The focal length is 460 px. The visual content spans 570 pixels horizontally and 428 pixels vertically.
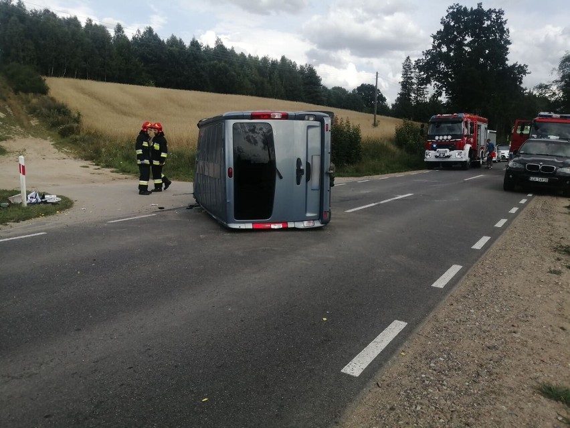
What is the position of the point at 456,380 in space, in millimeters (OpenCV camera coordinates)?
(1272, 1230, 3377)

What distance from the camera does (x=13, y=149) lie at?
22.5m

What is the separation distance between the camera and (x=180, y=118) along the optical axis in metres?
44.0

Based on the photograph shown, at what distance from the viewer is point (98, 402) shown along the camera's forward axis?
300 cm

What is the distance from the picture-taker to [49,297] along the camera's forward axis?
487 centimetres

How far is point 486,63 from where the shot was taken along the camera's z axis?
5425 cm

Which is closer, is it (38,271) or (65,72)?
(38,271)

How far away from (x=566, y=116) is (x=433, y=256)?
1867 cm

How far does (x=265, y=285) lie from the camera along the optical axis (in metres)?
5.41

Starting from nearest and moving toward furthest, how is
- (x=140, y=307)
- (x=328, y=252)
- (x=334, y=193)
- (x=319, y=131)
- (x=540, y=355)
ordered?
1. (x=540, y=355)
2. (x=140, y=307)
3. (x=328, y=252)
4. (x=319, y=131)
5. (x=334, y=193)

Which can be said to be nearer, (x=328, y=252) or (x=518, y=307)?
(x=518, y=307)

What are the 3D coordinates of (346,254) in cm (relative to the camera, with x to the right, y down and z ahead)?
(95, 61, 696)

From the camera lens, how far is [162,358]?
3602 millimetres

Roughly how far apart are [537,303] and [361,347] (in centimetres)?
242

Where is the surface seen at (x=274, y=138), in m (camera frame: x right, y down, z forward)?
(-0.18, -1.33, 8.02)

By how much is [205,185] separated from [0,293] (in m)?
5.30

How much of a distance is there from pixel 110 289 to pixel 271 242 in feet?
10.1

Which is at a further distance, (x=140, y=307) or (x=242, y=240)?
(x=242, y=240)

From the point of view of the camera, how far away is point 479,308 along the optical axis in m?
4.80

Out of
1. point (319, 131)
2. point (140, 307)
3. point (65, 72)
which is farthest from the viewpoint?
point (65, 72)

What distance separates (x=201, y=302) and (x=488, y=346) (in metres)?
2.81

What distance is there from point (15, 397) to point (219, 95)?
70.3 m

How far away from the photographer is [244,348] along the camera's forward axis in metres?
3.81
